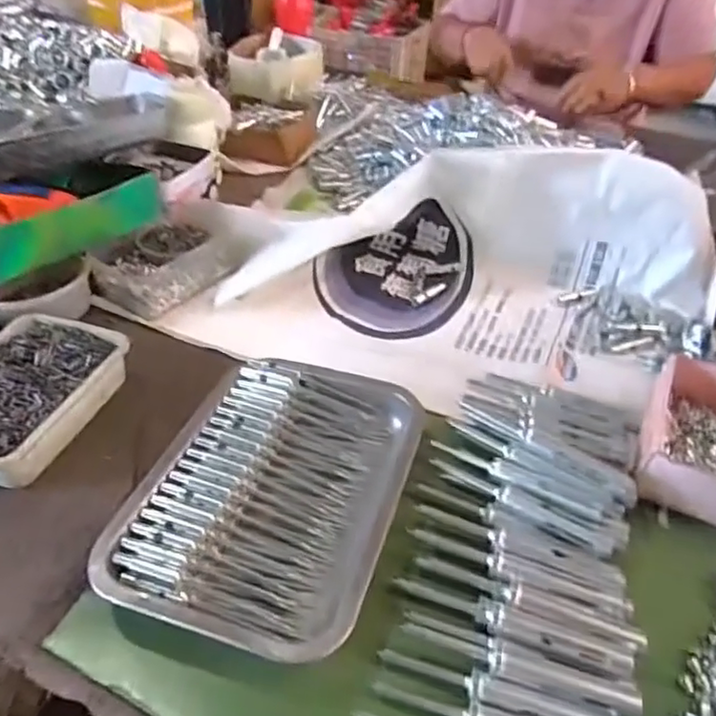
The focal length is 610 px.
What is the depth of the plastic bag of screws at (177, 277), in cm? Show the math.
Edges: (103, 298), (240, 242)
Physical size ≈ 17.5 cm
Apparent size = sqrt((240 - 103)^2 + (298 - 242)^2) = 148 px
Distance = focal length * physical size / apparent size = 610 * 17.5 / 148 = 72.1 cm
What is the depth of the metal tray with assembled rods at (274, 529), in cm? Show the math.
Edges: (304, 364), (205, 636)
Physical size ≈ 23.0 cm
Apparent size = sqrt((304 - 205)^2 + (636 - 364)^2) = 289 px
Distance = focal length * physical size / apparent size = 610 * 23.0 / 289 = 48.5 cm
